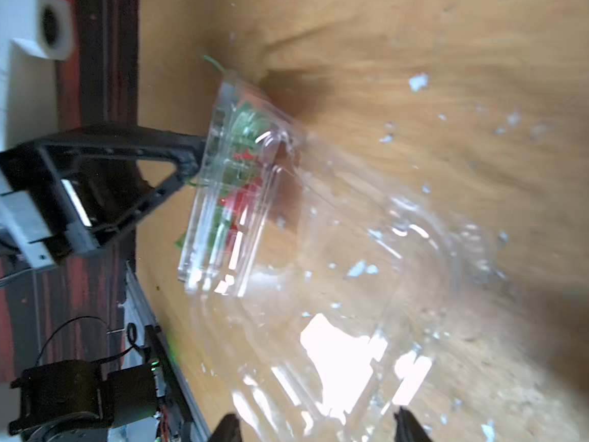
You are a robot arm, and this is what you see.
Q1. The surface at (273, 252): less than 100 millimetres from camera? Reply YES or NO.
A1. NO

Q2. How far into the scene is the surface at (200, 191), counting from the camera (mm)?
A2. Approximately 213 millimetres.

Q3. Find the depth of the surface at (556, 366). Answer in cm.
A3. The camera is 9.6 centimetres from the surface at (556, 366).

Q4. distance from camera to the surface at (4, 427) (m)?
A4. About 0.330 metres.

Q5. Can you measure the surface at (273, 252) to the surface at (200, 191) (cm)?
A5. Approximately 5.8 centimetres.

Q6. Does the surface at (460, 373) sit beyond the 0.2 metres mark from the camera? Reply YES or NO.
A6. NO

